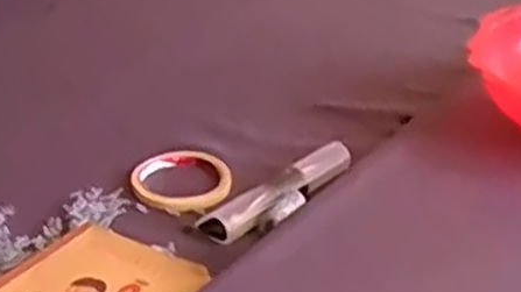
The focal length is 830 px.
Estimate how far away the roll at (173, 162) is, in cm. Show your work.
Opposite edges: (130, 185), (231, 180)
Real size ≈ 9.5 cm
Size in the image = √((231 − 130)² + (185 − 180)²) = 101 px
Distance from the camera = focal length × real size / size in the image = 830 × 9.5 / 101 = 78.1 cm
